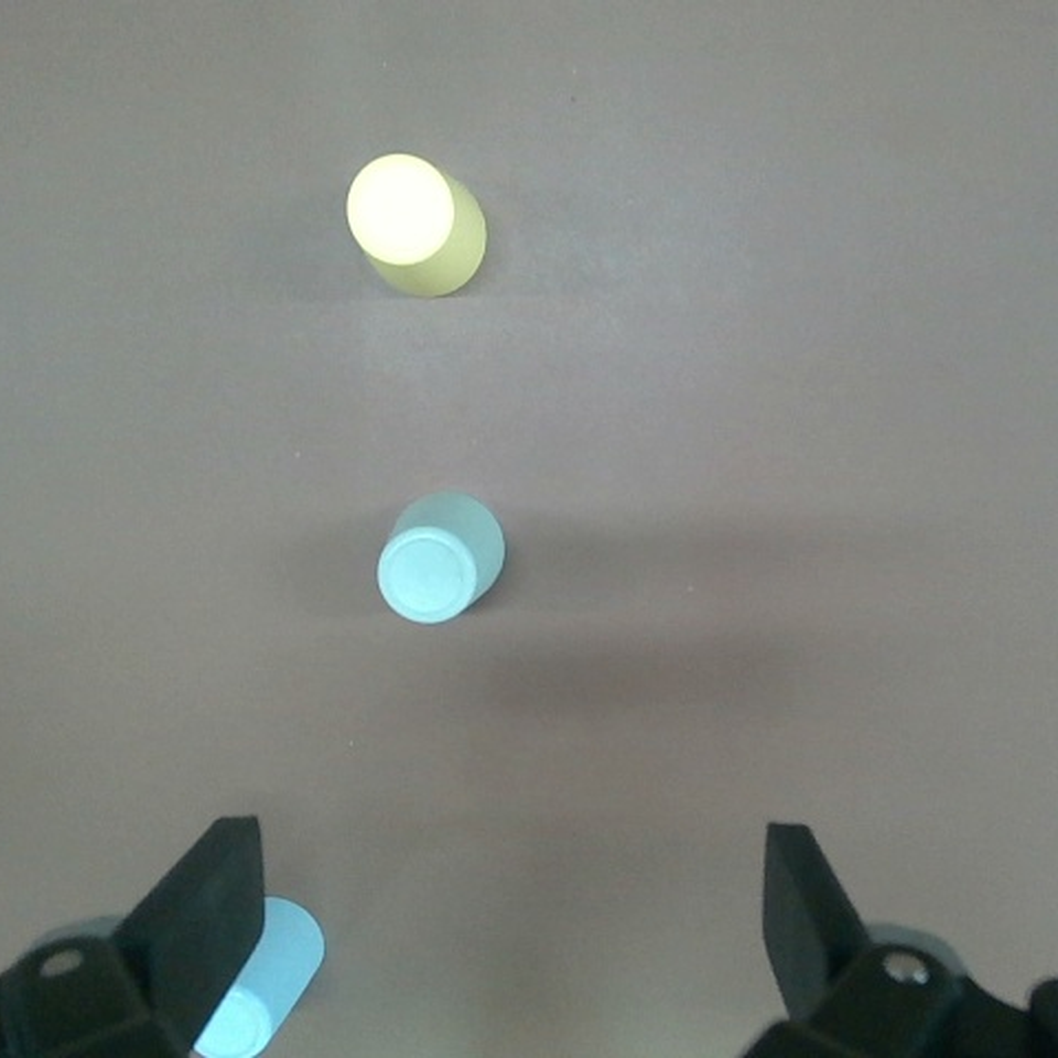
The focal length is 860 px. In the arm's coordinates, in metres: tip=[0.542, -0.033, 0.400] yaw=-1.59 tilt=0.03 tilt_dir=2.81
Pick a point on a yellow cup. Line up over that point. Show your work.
Yellow cup: pixel (413, 219)
Going straight down, the gripper lands at: (561, 535)
Gap right in the image ≈ -0.074 m
Gap up in the image ≈ 0.183 m
Image right, in the arm's axes = (cos(yaw), sin(yaw)) = (cos(-1.59), sin(-1.59)) = (-0.019, -1.000)
Image up, in the arm's axes = (-sin(yaw), cos(yaw)) = (1.000, -0.019)
Move = gap right × image right + gap up × image up = -0.074 × (-0.019, -1.000) + 0.183 × (1.000, -0.019) = (0.184, 0.071) m
New position = tip + move = (0.542, -0.033) + (0.184, 0.071) = (0.726, 0.038) m
Distance to move = √(0.184² + 0.071²) = 0.197 m
Lined up before moving (within 0.02 m)? 0.197 ≥ 0.02, so no
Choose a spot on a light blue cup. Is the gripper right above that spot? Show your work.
Light blue cup: pixel (444, 556)
Going straight down, the gripper lands at: (561, 535)
Gap right in the image ≈ -0.064 m
Gap up in the image ≈ 0.002 m
Image right, in the arm's axes = (cos(yaw), sin(yaw)) = (cos(-1.59), sin(-1.59)) = (-0.019, -1.000)
Image up, in the arm's axes = (-sin(yaw), cos(yaw)) = (1.000, -0.019)
Move = gap right × image right + gap up × image up = -0.064 × (-0.019, -1.000) + 0.002 × (1.000, -0.019) = (0.003, 0.064) m
New position = tip + move = (0.542, -0.033) + (0.003, 0.064) = (0.545, 0.031) m
Distance to move = √(0.003² + 0.064²) = 0.064 m
Lined up (within 0.02 m)? 0.064 ≥ 0.02, so no
